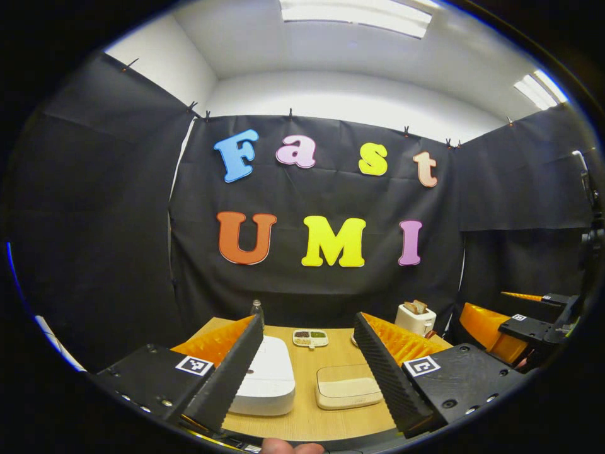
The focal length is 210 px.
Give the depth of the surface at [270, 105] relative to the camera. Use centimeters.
The depth is 114.9 centimeters.
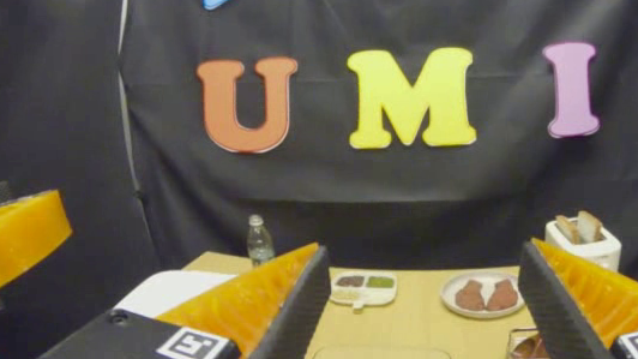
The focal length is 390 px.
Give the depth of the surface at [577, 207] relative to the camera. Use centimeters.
The depth is 97.6 centimeters.
